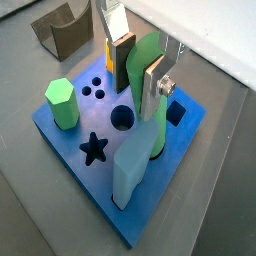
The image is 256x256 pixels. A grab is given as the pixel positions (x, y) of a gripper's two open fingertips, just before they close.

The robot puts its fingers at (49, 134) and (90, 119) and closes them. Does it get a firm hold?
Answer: No

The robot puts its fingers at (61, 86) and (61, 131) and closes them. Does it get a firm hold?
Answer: Yes

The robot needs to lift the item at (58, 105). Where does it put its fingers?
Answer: [[45, 116], [83, 99]]

